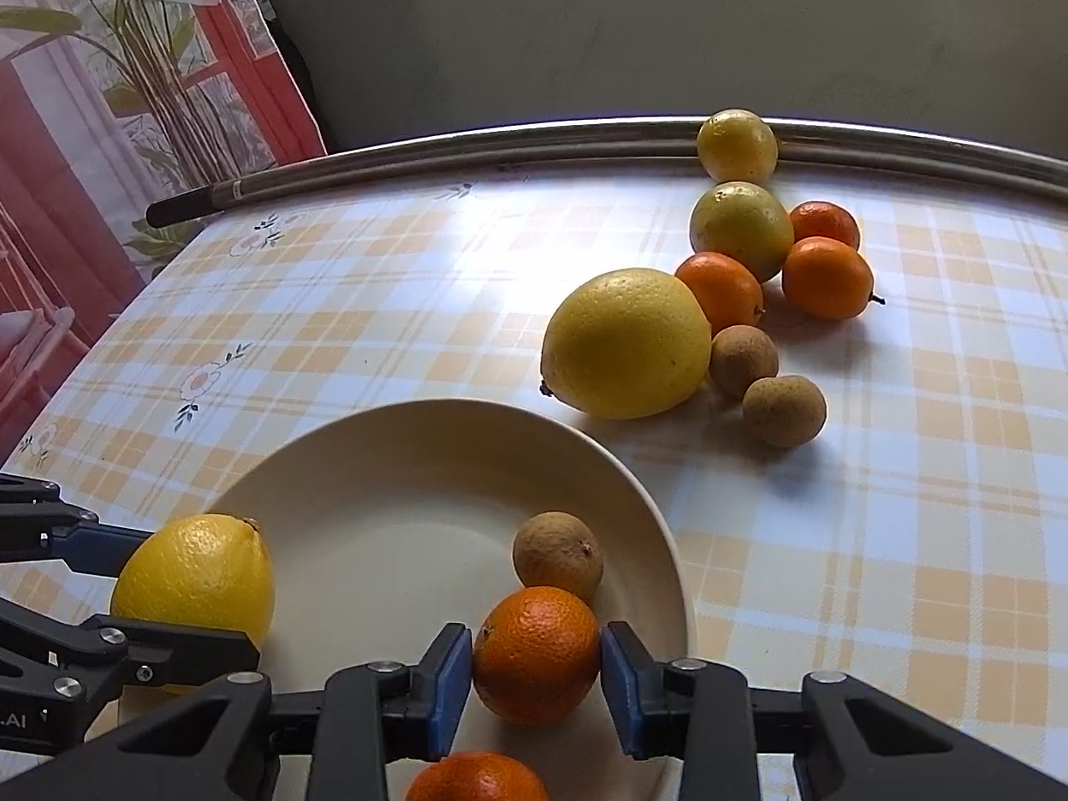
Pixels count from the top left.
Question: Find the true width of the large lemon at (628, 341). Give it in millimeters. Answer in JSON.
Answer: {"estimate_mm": 58}

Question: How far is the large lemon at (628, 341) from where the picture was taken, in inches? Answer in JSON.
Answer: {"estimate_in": 8}

